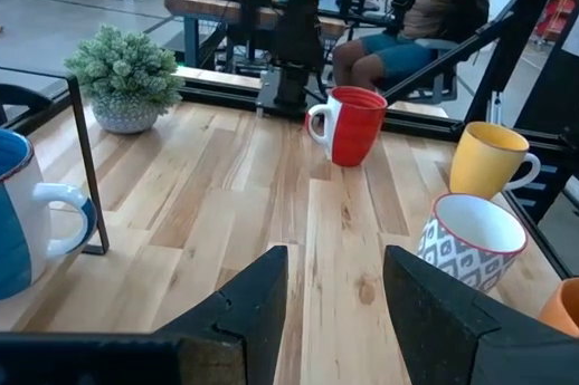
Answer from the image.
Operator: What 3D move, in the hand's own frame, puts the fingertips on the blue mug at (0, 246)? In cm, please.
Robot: The gripper should go 20.8 centimeters left, 5.2 centimeters down and 10.9 centimeters forward.
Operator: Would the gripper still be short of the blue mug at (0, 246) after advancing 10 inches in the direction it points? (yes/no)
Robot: No.
